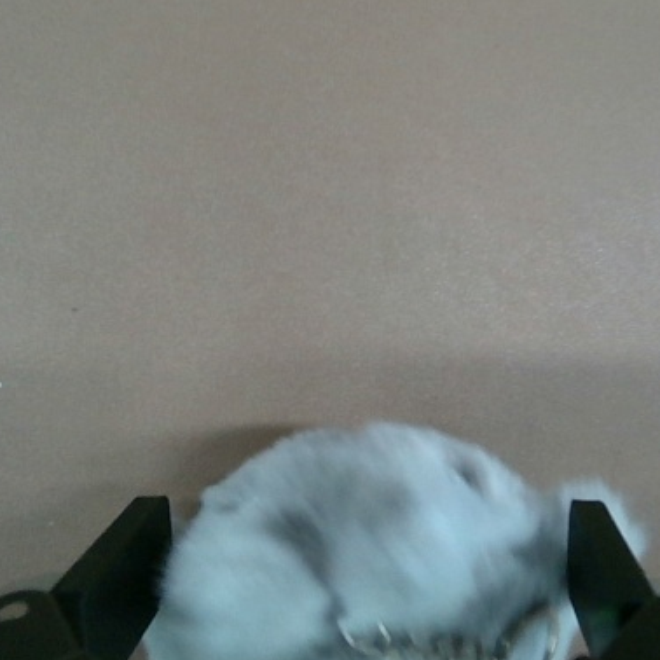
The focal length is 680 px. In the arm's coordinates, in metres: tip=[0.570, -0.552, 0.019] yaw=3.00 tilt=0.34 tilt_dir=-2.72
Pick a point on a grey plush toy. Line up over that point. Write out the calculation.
Grey plush toy: at (378, 559)
Where the gripper would land: (369, 539)
Offset right in the picture ~ -0.006 m
Offset up in the picture ~ 0.005 m (as if seen from straight overhead; perspective puts the point's pixel below the landing spot)
Picture right, in the arm's axes = (cos(yaw), sin(yaw)) = (cos(3.00), sin(3.00)) = (-0.990, 0.141)
Picture up, in the arm's axes = (-sin(yaw), cos(yaw)) = (-0.141, -0.990)
Move = offset right * picture right + offset up * picture up = -0.006 * (-0.990, 0.141) + 0.005 * (-0.141, -0.990) = (0.005, -0.006) m
Target = tip + move = (0.570, -0.552) + (0.005, -0.006) = (0.575, -0.558) m
Length of the move = sqrt(0.005**2 + (-0.006)**2) = 0.008 m
Already lined up (within 0.02 m)? 0.008 < 0.02, so yes
